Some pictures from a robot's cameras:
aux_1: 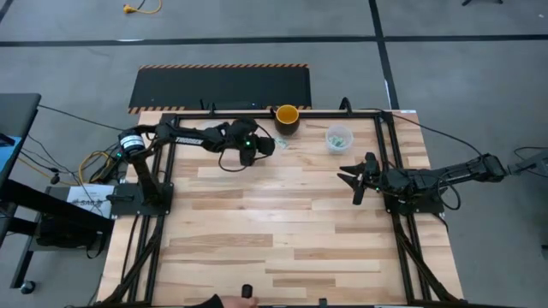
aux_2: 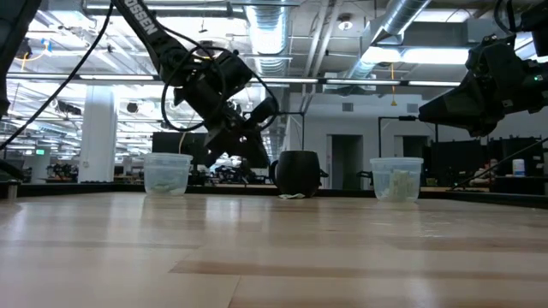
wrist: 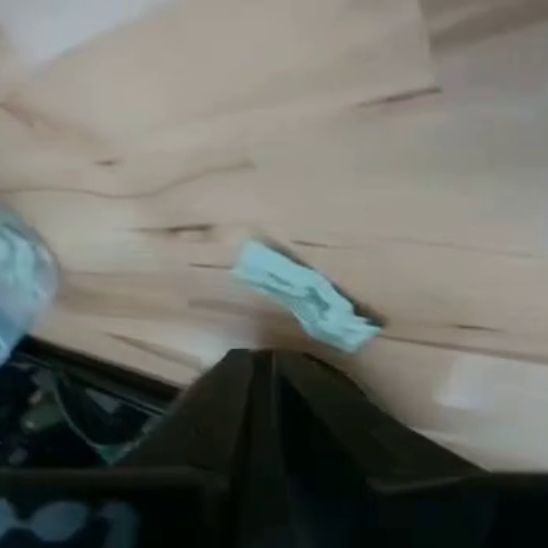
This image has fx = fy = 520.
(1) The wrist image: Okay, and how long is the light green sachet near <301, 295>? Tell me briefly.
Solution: The span of the light green sachet near <301, 295> along its longest direction is 58 mm.
